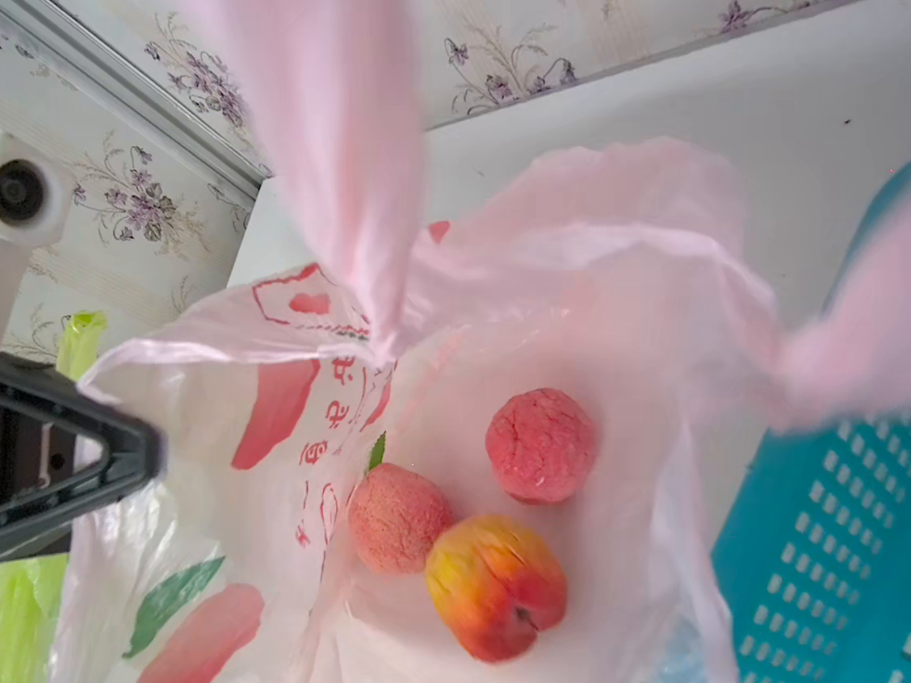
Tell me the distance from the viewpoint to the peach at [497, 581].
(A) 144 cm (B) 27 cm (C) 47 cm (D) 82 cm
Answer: (B) 27 cm
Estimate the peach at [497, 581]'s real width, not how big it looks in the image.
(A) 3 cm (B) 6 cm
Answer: (B) 6 cm
